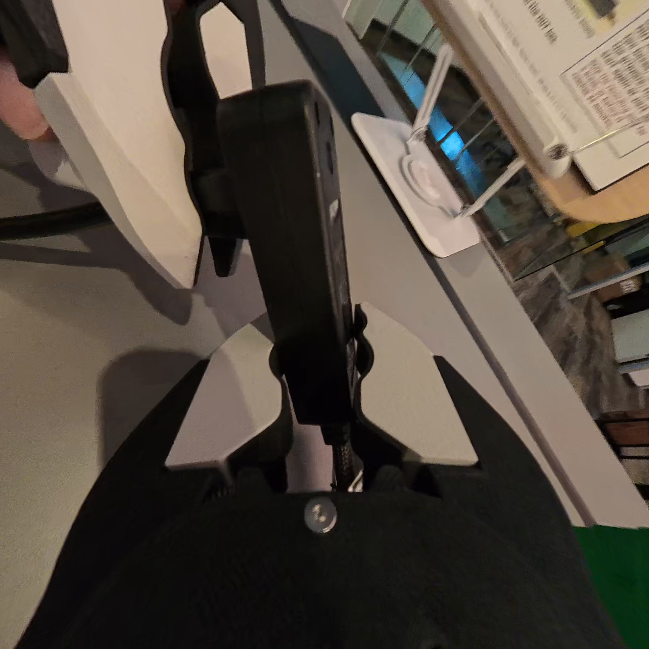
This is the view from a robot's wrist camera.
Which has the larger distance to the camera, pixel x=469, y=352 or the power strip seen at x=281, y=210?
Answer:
Pixel x=469, y=352
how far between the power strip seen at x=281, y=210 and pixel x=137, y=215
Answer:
4.1 centimetres
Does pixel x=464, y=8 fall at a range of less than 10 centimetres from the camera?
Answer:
No
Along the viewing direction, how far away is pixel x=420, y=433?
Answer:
6.9 centimetres
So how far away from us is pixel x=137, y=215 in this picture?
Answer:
7.5 centimetres
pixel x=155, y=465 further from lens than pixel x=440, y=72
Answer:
No
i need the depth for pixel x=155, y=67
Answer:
7.2 centimetres
